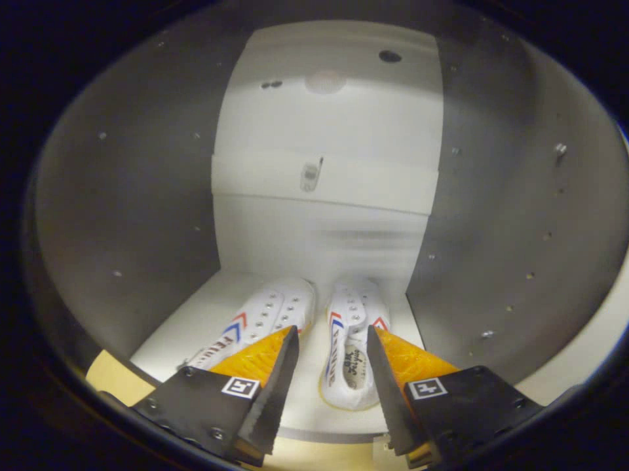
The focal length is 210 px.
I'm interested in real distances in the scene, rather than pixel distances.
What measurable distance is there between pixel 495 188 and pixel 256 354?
0.21m

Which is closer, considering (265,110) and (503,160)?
(503,160)

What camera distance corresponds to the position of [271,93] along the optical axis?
252 millimetres

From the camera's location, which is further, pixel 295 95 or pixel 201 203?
pixel 201 203

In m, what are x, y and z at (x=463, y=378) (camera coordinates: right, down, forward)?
(0.060, 0.070, 0.053)

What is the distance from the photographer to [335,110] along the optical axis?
249mm

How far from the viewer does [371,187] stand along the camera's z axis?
278 millimetres

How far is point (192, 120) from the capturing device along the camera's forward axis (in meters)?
0.22

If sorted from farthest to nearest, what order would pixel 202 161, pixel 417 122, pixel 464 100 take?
pixel 202 161, pixel 417 122, pixel 464 100

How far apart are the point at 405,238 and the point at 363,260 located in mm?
75

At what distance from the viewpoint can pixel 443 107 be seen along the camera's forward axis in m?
0.21

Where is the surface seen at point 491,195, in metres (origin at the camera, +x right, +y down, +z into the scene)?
(0.139, -0.039, 0.126)

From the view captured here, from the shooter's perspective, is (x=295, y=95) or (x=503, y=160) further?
(x=295, y=95)

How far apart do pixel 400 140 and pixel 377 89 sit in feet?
0.33

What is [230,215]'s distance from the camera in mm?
333

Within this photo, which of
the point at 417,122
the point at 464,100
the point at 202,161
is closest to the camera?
the point at 464,100

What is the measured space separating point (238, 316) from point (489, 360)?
241 millimetres

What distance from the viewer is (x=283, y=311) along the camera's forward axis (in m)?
0.23

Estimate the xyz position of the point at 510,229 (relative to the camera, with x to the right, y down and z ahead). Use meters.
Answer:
(0.131, -0.007, 0.100)

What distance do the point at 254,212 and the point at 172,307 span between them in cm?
20.8

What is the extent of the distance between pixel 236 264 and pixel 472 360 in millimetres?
376

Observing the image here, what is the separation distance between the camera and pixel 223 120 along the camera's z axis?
0.28 metres

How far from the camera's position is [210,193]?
31.9cm
